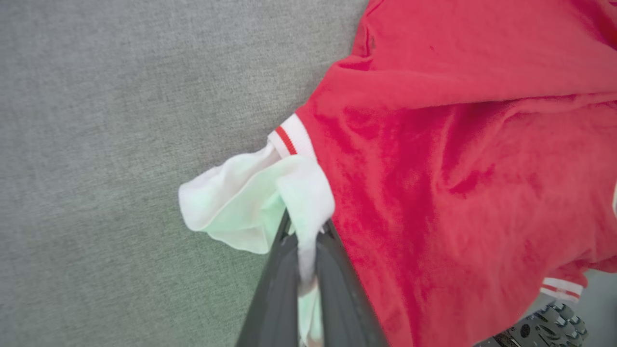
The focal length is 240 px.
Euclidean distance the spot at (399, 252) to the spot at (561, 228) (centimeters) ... 13
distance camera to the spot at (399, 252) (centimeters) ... 14
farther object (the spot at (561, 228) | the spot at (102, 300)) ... spot at (561, 228)
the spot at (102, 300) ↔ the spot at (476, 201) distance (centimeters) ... 22
